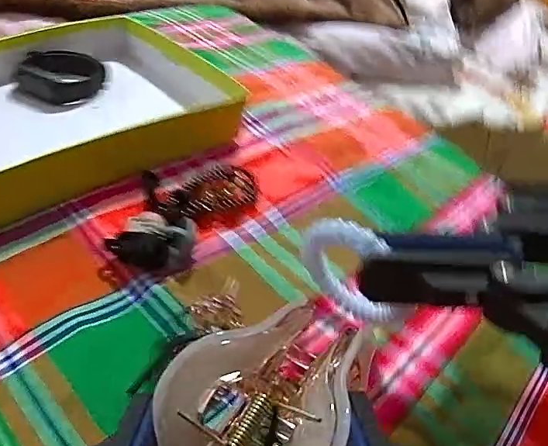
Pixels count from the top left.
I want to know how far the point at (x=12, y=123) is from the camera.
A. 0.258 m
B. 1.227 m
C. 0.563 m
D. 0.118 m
A
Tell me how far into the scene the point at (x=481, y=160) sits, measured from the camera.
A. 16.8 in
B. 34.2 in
B
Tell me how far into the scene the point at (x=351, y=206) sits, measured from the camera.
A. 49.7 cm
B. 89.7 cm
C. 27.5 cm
C
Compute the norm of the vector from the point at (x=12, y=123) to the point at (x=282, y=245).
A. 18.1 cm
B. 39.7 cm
A
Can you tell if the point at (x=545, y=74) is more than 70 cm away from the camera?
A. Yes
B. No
A
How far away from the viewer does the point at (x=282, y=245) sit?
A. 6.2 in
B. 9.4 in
B
